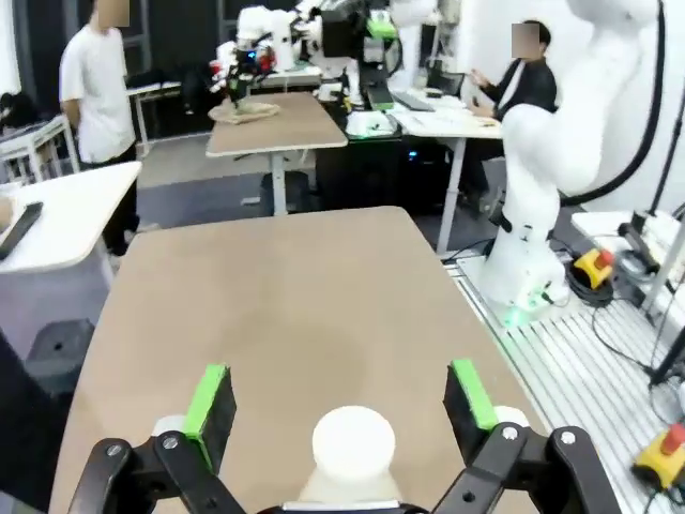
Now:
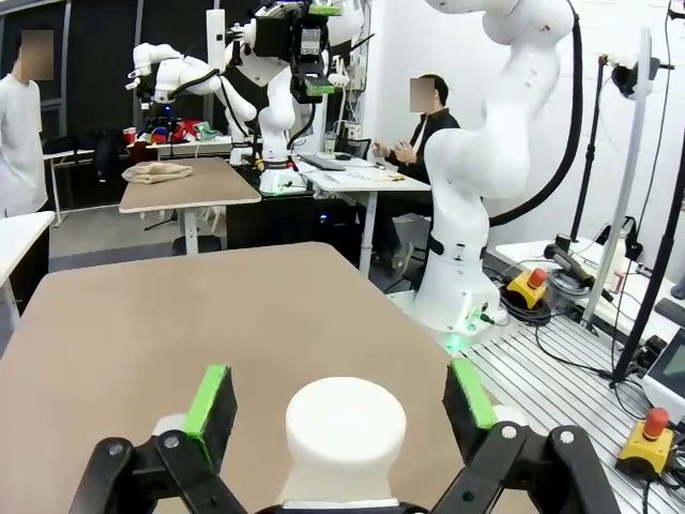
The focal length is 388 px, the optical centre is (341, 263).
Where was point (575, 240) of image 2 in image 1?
[654, 215]
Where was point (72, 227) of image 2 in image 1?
[159, 157]
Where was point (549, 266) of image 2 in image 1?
[620, 244]
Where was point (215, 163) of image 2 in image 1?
[303, 100]
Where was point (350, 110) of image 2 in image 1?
[444, 43]
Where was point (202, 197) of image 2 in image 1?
[288, 140]
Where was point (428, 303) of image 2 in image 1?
[494, 275]
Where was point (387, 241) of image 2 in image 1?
[476, 183]
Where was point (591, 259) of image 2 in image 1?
[665, 239]
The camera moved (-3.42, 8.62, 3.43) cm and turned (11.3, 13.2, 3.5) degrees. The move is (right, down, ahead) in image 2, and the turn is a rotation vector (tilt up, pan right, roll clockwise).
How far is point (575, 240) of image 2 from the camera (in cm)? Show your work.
In image 1: (654, 215)
Lens distortion: too large to triangulate
Estimated depth ≈ 126.8 cm
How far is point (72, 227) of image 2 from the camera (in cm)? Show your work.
In image 1: (159, 157)
Lens distortion: too large to triangulate
Estimated depth ≈ 323.5 cm
